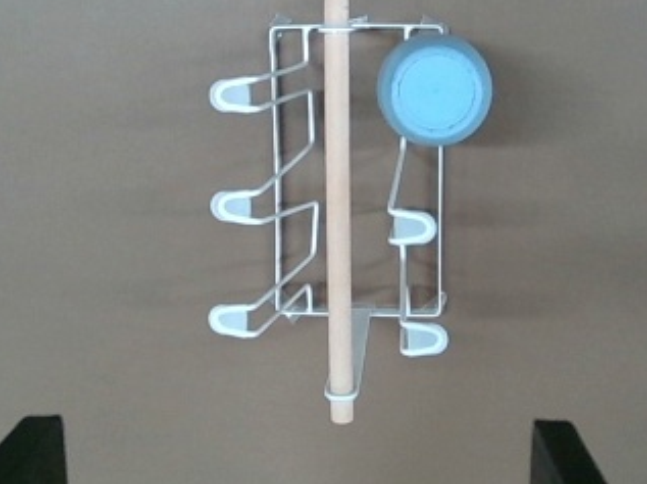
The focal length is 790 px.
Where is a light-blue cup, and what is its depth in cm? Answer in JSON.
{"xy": [433, 82], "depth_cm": 45.0}
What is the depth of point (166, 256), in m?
0.655
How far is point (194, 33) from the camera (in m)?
0.622
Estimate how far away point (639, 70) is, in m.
0.596
